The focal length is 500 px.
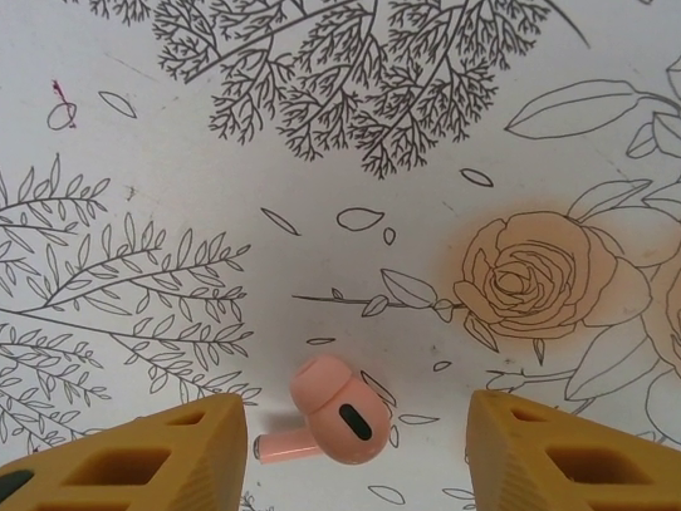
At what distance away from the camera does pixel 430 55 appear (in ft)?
0.26

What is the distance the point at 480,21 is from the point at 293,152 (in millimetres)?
38

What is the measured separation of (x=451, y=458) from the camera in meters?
0.11

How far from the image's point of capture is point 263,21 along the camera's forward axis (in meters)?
0.08

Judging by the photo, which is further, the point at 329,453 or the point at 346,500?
the point at 346,500

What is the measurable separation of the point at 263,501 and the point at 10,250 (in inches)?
3.24

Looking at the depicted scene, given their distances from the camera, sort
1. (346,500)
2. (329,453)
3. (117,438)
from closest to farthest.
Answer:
(117,438) < (329,453) < (346,500)

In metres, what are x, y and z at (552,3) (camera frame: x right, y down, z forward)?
(0.033, -0.039, 0.073)

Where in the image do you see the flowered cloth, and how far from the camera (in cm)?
[328, 126], 8.6 cm

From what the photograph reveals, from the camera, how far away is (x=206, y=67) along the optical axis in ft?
0.28

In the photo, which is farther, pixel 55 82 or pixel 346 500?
pixel 346 500

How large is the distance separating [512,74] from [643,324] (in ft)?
0.17

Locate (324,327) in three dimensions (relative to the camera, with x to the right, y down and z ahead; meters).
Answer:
(-0.003, 0.015, 0.102)

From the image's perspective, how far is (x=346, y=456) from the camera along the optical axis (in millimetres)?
97

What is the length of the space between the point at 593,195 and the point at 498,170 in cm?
1.7

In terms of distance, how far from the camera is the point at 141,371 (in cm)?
11.4

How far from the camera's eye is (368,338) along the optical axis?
0.10 m

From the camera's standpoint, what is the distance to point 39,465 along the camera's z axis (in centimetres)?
6.8
